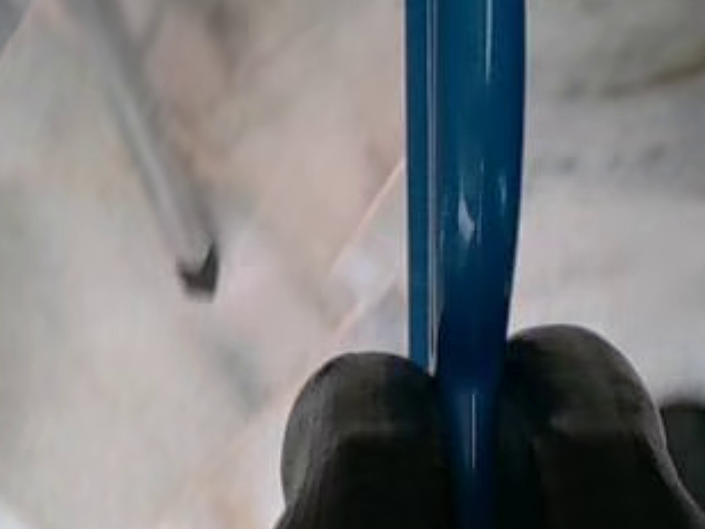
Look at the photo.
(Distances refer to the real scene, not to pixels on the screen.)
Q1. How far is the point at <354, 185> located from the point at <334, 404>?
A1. roughly 55.0 cm

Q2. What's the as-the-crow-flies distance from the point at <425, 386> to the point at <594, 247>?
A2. roughly 52.6 cm

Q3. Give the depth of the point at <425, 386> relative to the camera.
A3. roughly 8.6 cm

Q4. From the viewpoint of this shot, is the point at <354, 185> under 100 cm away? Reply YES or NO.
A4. YES

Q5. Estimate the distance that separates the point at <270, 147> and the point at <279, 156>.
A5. roughly 0.9 cm

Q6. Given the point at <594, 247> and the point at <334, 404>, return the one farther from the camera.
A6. the point at <594, 247>

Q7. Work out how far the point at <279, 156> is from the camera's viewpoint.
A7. roughly 64.4 cm

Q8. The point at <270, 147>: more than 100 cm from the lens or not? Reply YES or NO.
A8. NO

